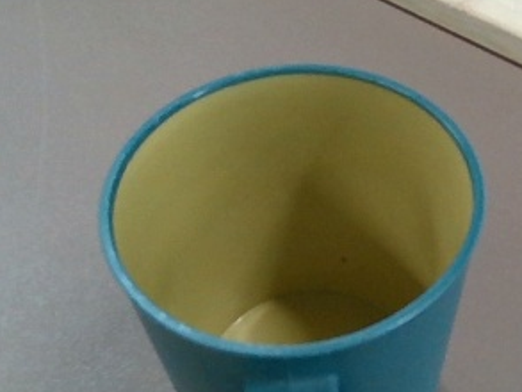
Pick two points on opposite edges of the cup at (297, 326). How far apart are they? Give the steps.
True size ~ 7.1 cm
Edge pixels: (177, 387), (476, 237)
Size in the image = sqrt((476 - 177)**2 + (387 - 237)**2) = 335 px
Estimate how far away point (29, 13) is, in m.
0.35
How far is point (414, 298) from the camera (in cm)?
20.6
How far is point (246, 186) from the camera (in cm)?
18.8
